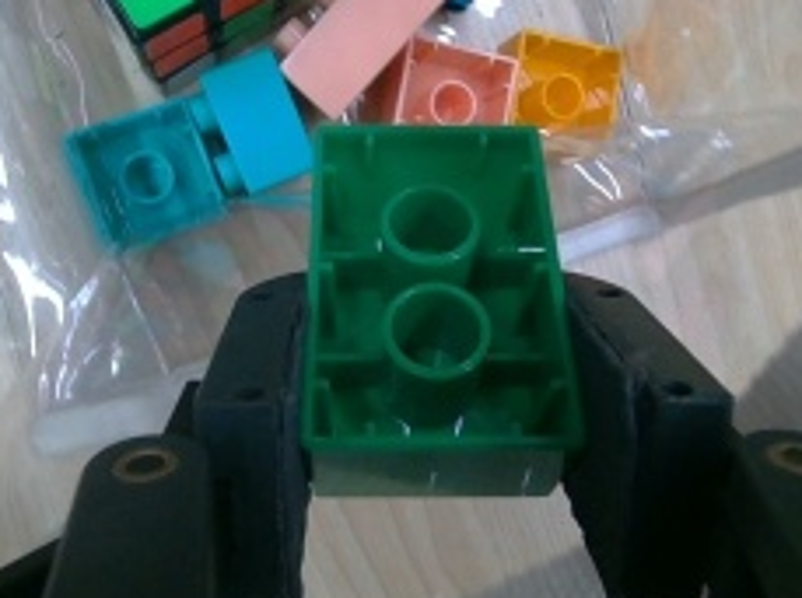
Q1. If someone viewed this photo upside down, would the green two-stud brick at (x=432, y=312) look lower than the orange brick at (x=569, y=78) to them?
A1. no

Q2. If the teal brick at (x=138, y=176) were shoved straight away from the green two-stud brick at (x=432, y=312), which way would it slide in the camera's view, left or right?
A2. left

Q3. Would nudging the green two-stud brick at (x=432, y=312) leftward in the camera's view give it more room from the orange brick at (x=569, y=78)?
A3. yes

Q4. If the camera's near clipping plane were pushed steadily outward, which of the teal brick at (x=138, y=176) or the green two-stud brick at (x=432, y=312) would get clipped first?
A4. the green two-stud brick

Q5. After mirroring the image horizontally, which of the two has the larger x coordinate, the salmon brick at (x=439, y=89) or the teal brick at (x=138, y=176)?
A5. the teal brick

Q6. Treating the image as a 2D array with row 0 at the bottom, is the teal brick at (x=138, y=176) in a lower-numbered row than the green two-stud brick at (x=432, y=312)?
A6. no

